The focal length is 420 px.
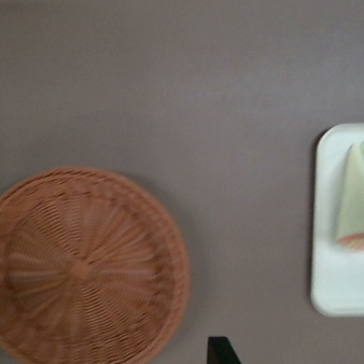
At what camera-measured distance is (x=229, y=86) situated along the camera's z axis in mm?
584

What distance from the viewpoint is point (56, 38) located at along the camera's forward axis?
1.841ft

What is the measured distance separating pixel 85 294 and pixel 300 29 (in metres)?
0.47

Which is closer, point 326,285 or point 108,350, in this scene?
point 108,350

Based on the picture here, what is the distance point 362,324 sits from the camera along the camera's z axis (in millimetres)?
625

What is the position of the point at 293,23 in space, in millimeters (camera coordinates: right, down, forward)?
(146, -211, 582)

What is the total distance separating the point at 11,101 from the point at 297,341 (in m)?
0.54

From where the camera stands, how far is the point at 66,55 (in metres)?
0.56

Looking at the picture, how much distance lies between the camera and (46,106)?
1.860ft

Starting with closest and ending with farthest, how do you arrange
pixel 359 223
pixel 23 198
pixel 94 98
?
pixel 23 198
pixel 94 98
pixel 359 223

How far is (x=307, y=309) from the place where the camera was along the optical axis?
61.8 cm

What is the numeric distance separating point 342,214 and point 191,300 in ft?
0.81

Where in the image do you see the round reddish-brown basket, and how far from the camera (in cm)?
(79, 272), 57.7 cm

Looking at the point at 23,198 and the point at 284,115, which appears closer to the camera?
the point at 23,198

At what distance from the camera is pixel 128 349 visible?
22.23 inches

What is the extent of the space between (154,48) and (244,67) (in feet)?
0.41

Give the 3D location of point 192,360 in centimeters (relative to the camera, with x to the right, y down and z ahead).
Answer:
(1.5, 26.6, 61.4)

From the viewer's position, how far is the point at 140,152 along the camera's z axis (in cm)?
58.2
